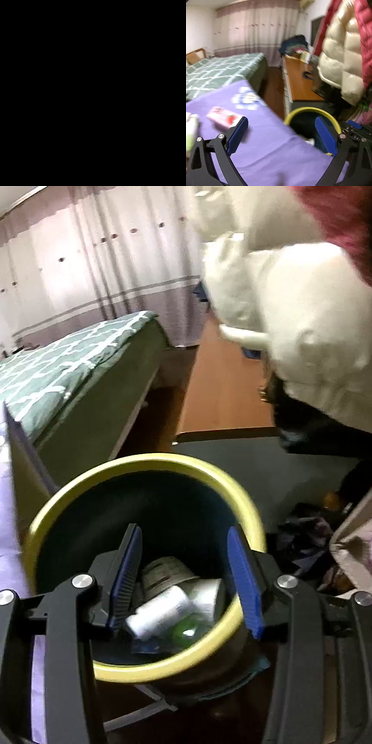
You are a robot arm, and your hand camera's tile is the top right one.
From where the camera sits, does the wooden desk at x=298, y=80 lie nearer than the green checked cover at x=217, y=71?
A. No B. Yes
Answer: B
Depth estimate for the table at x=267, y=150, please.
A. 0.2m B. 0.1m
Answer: A
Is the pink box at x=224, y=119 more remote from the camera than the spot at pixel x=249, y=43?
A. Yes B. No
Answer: B
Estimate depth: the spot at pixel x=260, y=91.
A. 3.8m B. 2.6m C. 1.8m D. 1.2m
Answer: C
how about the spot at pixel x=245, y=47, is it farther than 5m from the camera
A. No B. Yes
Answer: A
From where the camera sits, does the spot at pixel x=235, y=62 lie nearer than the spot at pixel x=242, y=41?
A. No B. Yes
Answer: B
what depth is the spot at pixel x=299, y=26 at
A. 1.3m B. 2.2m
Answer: B
